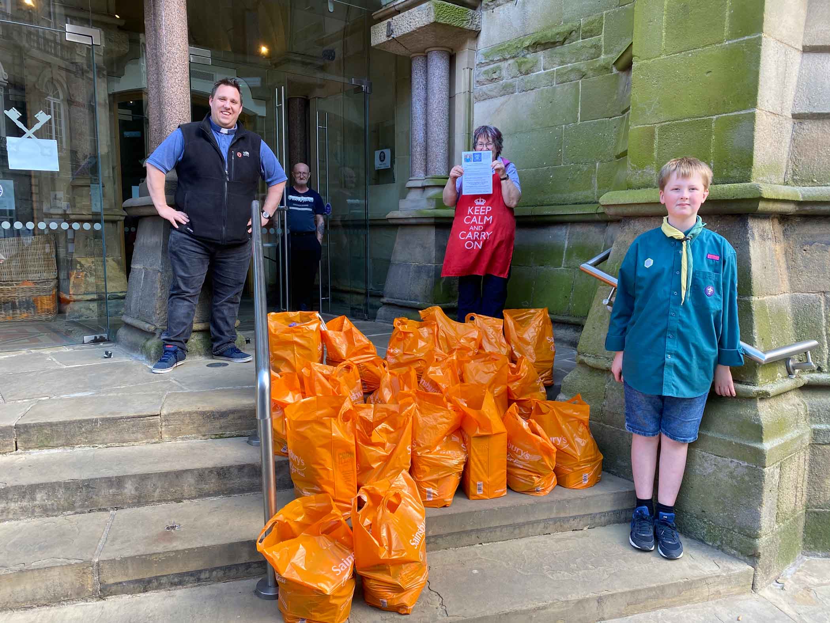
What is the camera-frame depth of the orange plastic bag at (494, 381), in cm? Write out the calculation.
Edges: (500, 354), (500, 416)
Physical size parallel to the image plane: about 31.9 cm
Size in pixels = 416 - 354 = 62 px
Focal length: about 610 px
Depth = focal length * physical size / size in pixels = 610 * 31.9 / 62 = 313.9 cm
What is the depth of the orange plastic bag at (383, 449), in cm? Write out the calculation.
Edges: (379, 403), (379, 480)
Physical size parallel to the image plane: about 31.7 cm
Size in pixels = 480 - 403 = 77 px
Depth = focal length * physical size / size in pixels = 610 * 31.7 / 77 = 251.1 cm
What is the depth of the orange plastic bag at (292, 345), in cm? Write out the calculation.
Edges: (295, 311), (295, 371)
Physical size parallel to the image plane: about 31.8 cm
Size in pixels = 371 - 311 = 60 px
Depth = focal length * physical size / size in pixels = 610 * 31.8 / 60 = 323.3 cm
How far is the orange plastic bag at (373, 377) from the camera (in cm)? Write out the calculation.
Edges: (371, 358), (371, 393)
Physical size parallel to the image plane: about 19.6 cm
Size in pixels = 393 - 358 = 35 px
Depth = focal length * physical size / size in pixels = 610 * 19.6 / 35 = 341.6 cm
